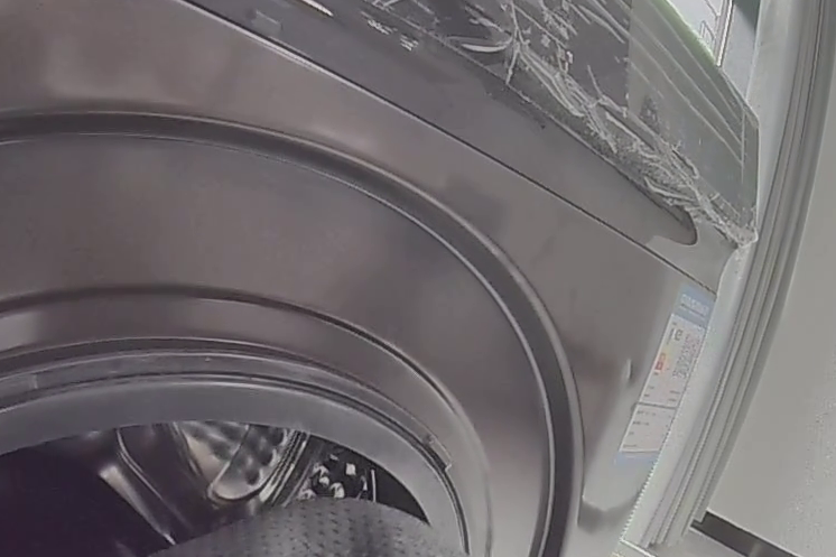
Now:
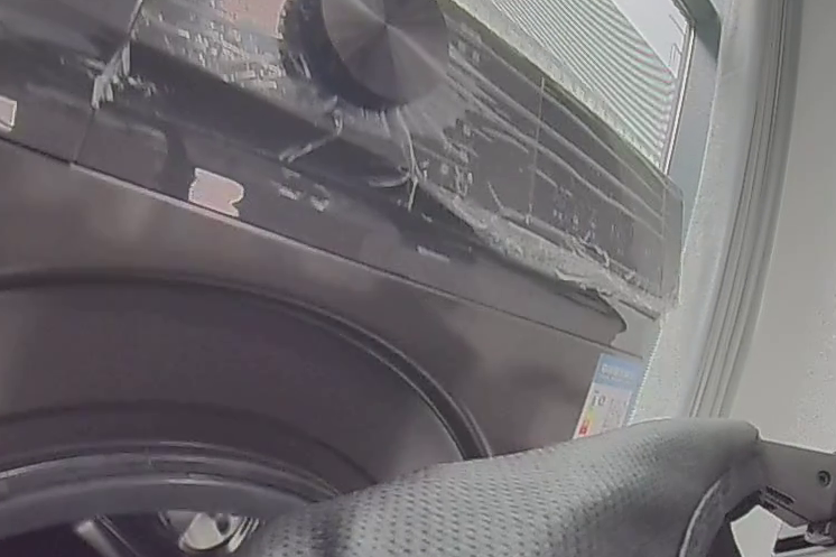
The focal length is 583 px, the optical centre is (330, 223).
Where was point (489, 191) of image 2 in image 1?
[588, 74]
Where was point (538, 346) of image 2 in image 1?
[624, 262]
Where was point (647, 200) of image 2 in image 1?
[729, 121]
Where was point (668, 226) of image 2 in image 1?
[747, 155]
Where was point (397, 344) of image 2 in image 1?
[487, 239]
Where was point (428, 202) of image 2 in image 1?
[526, 77]
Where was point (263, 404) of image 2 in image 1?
[339, 299]
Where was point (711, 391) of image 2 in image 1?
[738, 368]
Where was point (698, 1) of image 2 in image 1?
out of view
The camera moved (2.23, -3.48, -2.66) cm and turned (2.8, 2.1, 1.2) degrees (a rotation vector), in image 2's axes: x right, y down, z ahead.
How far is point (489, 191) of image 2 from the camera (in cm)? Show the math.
Match in image 1: (588, 74)
Lens distortion: too large to triangulate
Depth ≈ 24.0 cm
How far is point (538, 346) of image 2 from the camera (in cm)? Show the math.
Match in image 1: (624, 262)
Lens distortion: too large to triangulate
Depth ≈ 28.6 cm
